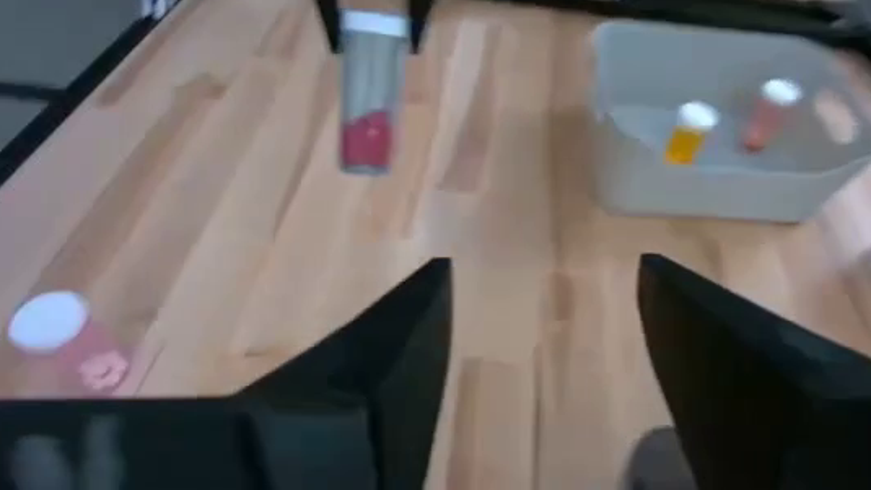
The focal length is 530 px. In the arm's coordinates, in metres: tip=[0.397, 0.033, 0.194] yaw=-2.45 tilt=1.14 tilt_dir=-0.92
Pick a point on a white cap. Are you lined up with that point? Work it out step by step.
White cap: pixel (48, 321)
Spot straight below the gripper: below the image
Error right in the image ≈ -0.201 m
Error up in the image ≈ 0.059 m
Image right, in the arm's axes = (cos(yaw), sin(yaw)) = (cos(-2.45), sin(-2.45)) = (-0.770, -0.638)
Image up, in the arm's axes = (-sin(yaw), cos(yaw)) = (0.638, -0.770)
Move = error right × image right + error up × image up = -0.201 × (-0.770, -0.638) + 0.059 × (0.638, -0.770) = (0.192, 0.083) m
Target = tip + move = (0.397, 0.033) + (0.192, 0.083) = (0.589, 0.116) m
Distance to move = √(0.192² + 0.083²) = 0.209 m
Lined up (within 0.02 m)? 0.209 ≥ 0.02, so no
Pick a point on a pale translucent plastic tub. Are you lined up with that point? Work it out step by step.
Pale translucent plastic tub: pixel (666, 65)
Spot straight below the gripper: below the image
Error right in the image ≈ 0.138 m
Error up in the image ≈ 0.328 m
Image right, in the arm's axes = (cos(yaw), sin(yaw)) = (cos(-2.45), sin(-2.45)) = (-0.770, -0.638)
Image up, in the arm's axes = (-sin(yaw), cos(yaw)) = (0.638, -0.770)
Move = error right × image right + error up × image up = 0.138 × (-0.770, -0.638) + 0.328 × (0.638, -0.770) = (0.103, -0.341) m
Target = tip + move = (0.397, 0.033) + (0.103, -0.341) = (0.500, -0.308) m
Distance to move = √(0.103² + (-0.341)²) = 0.356 m
Lined up (within 0.02 m)? 0.356 ≥ 0.02, so no
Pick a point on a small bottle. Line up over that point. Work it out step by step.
Small bottle: pixel (779, 91)
Spot straight below the gripper: below the image
Error right in the image ≈ 0.214 m
Error up in the image ≈ 0.282 m
Image right, in the arm's axes = (cos(yaw), sin(yaw)) = (cos(-2.45), sin(-2.45)) = (-0.770, -0.638)
Image up, in the arm's axes = (-sin(yaw), cos(yaw)) = (0.638, -0.770)
Move = error right × image right + error up × image up = 0.214 × (-0.770, -0.638) + 0.282 × (0.638, -0.770) = (0.015, -0.354) m
Target = tip + move = (0.397, 0.033) + (0.015, -0.354) = (0.412, -0.321) m
Distance to move = √(0.015² + (-0.354)²) = 0.354 m
Lined up already (within 0.02 m)? 0.354 ≥ 0.02, so no
